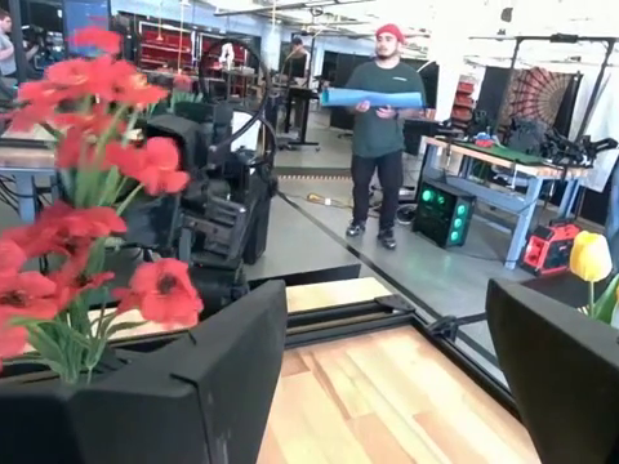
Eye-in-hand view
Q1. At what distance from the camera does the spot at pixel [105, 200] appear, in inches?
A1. 12.5 in.

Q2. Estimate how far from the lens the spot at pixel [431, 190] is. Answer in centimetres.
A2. 358.7 cm.

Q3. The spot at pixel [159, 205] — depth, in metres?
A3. 0.370 m.

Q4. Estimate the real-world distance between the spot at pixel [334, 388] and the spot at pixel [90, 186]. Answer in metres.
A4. 0.444 m.

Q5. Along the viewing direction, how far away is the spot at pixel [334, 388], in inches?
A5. 24.1 in.

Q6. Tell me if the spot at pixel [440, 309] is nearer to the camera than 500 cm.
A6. Yep.

